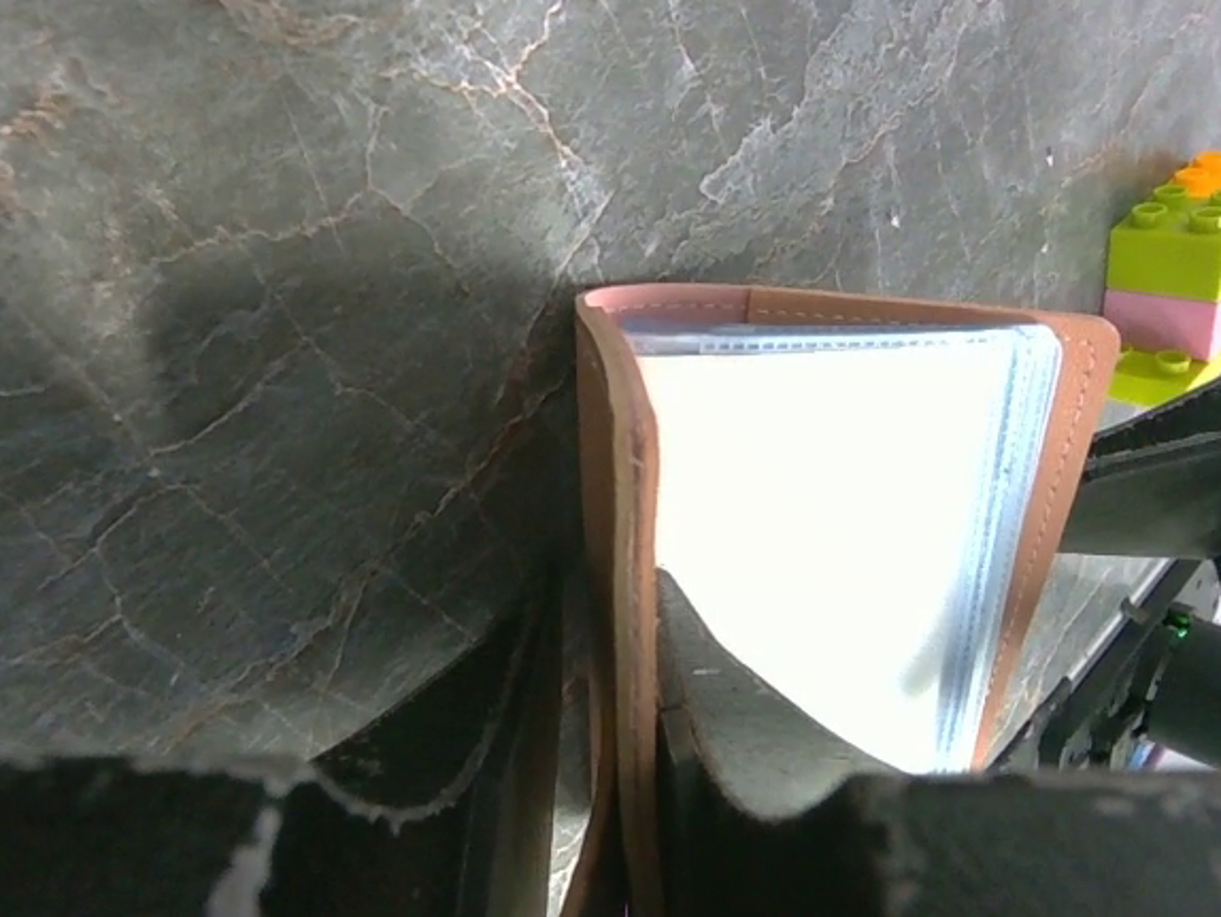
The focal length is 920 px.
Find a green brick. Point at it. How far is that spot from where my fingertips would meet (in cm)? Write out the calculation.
Where the fingertips would meet: pixel (596, 588), depth ≈ 14.9 cm
Green brick: pixel (1185, 245), depth ≈ 26.1 cm
Forward = object depth - fingertip depth = 26.1 - 14.9 = 11.2 cm
Right of the fingertips ≈ 16.7 cm
Down from the fingertips ≈ -8.4 cm
Straight-line distance = sqrt(forward^2 + right^2 + down^2) = sqrt(11.2^2 + 16.7^2 + (-8.4)^2) = 21.8 cm
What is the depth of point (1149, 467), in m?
0.151
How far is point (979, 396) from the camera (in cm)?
13.7
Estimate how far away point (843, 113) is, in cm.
17.1
